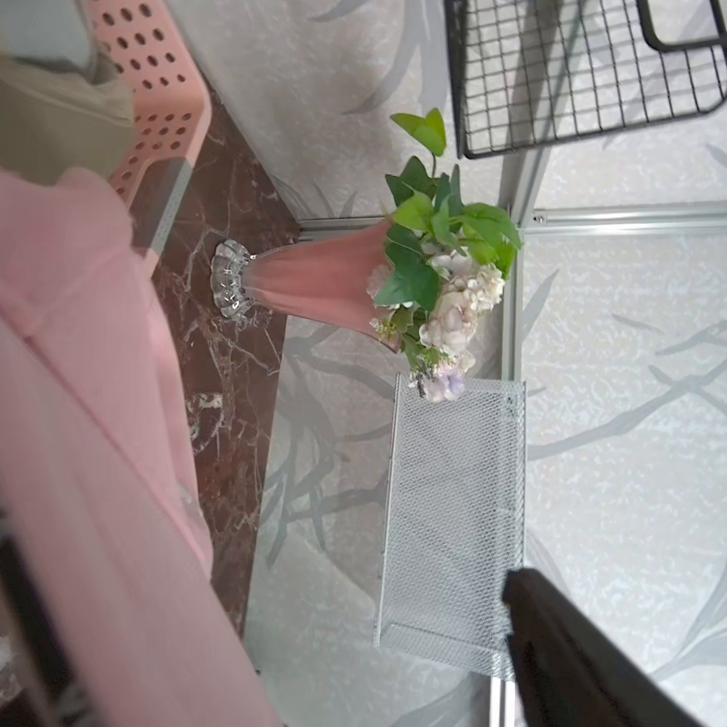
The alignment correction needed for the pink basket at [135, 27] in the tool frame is 0.147 m to the left and 0.152 m up.
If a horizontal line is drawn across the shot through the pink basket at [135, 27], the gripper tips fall below it.
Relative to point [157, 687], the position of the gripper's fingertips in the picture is higher.
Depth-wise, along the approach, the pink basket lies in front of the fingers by 0.304 m.
